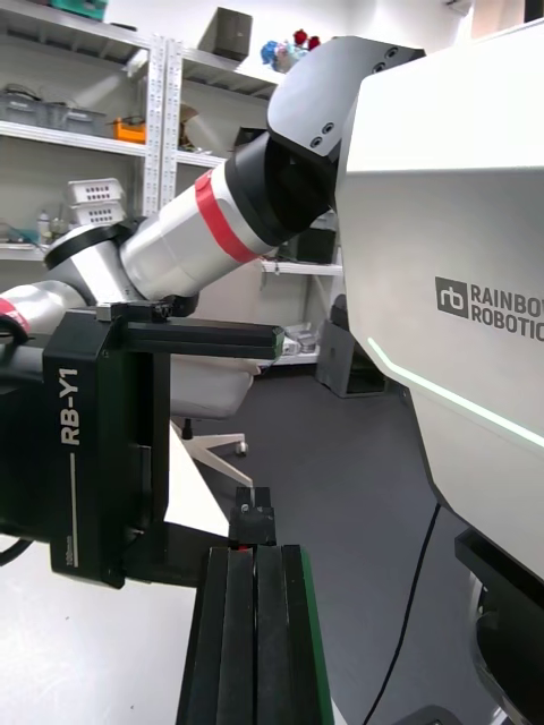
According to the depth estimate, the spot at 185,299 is 44.9 cm from the camera.
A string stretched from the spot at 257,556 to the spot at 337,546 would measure 199.1 cm.
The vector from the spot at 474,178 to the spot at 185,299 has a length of 32.9 cm.
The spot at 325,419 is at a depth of 309.5 cm.
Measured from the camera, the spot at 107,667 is 42.6 cm away.
